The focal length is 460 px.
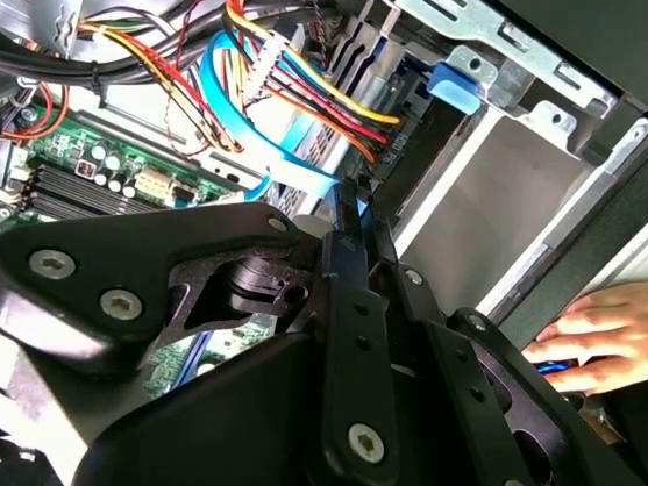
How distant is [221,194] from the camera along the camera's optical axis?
308 millimetres

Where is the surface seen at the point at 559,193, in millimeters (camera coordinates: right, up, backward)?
(96, 20, -186)

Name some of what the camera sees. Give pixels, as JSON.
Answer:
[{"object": "blue flat cable", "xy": [257, 144]}]

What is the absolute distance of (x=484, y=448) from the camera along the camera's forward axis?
72 mm

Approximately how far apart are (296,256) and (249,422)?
53 mm

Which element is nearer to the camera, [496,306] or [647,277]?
[496,306]

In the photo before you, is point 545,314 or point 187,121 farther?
point 187,121

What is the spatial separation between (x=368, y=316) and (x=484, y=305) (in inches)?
4.13

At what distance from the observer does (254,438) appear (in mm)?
65

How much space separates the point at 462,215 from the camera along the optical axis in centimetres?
25.7

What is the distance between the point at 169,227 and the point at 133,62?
0.582 feet

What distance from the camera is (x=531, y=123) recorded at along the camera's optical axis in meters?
0.16

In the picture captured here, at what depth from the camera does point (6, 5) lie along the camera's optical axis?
0.673 ft

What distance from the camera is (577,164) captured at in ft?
0.59

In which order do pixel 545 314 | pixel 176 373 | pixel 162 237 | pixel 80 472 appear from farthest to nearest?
pixel 176 373
pixel 545 314
pixel 162 237
pixel 80 472

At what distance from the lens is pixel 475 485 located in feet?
0.22

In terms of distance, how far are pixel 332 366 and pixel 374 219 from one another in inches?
3.16

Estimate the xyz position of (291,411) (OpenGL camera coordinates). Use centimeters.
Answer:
(-0.5, -2.7, -7.3)
